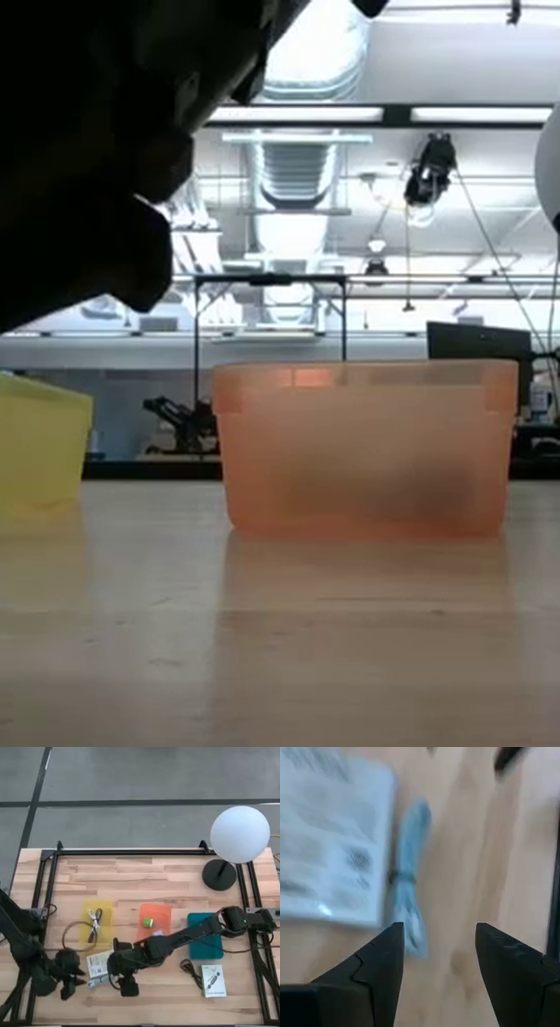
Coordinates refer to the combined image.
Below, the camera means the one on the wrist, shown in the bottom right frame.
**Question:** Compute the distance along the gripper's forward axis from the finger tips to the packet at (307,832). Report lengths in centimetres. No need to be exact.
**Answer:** About 5 cm.

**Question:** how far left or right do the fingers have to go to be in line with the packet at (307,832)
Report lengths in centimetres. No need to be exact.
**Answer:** 8 cm to the left.

